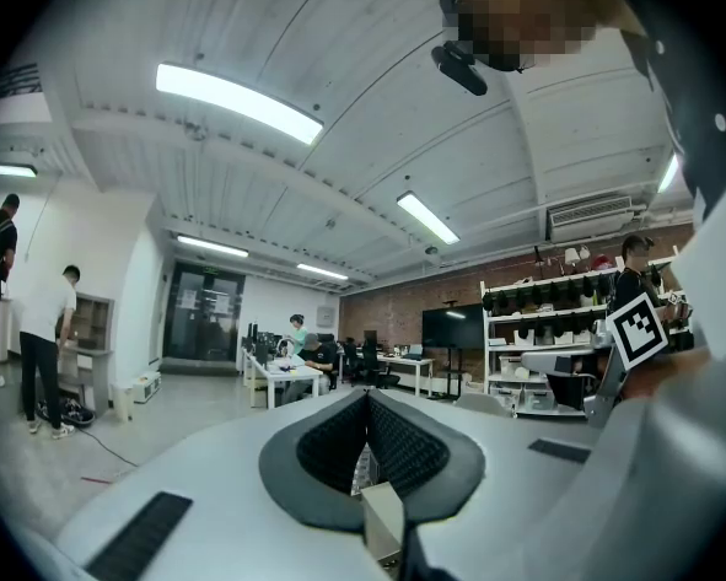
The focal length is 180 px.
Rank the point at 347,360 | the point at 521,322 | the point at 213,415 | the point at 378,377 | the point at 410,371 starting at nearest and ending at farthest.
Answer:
the point at 213,415, the point at 521,322, the point at 378,377, the point at 410,371, the point at 347,360

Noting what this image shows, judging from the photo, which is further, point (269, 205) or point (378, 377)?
point (378, 377)

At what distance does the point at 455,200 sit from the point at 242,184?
2.758 m

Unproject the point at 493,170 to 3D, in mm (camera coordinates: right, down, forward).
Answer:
(1437, -1359, 1614)

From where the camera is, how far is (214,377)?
10.806 ft

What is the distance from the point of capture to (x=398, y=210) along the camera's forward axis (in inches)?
99.61

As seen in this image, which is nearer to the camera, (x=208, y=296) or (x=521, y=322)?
(x=521, y=322)

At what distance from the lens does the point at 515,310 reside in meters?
2.311

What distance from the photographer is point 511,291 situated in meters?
2.288

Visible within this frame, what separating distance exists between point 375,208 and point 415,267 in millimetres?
2266

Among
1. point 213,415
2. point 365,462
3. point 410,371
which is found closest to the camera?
point 365,462

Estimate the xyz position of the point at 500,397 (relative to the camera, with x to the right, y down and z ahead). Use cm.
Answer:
(190.7, 146.8, 198.3)

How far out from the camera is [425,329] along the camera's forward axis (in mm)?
3433

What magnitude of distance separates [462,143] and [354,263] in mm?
3449

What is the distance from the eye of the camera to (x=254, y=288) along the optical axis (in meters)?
4.624

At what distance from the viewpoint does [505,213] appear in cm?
226.0

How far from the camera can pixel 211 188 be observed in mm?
1910

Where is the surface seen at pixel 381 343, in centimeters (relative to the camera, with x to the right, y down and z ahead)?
(47.0, 135.1, 460.5)

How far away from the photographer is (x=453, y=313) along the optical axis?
122.11 inches

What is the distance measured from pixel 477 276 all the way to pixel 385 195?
2.366 meters

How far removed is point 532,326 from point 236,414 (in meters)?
4.261

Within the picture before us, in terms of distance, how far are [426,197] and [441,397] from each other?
3356 mm

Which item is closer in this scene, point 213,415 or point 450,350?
point 213,415
